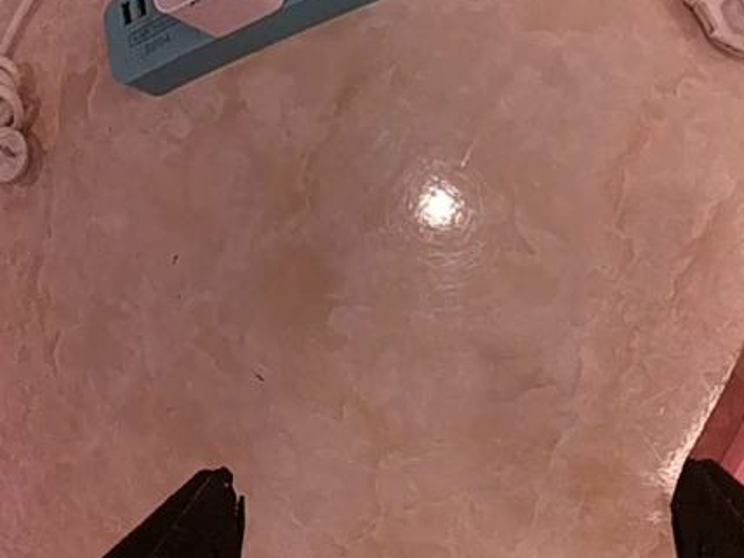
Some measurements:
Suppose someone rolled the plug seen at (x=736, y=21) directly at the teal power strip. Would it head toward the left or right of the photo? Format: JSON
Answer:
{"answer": "left"}
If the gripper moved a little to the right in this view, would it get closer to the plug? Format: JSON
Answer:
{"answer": "yes"}
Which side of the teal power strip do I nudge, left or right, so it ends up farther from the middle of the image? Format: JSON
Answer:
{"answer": "right"}
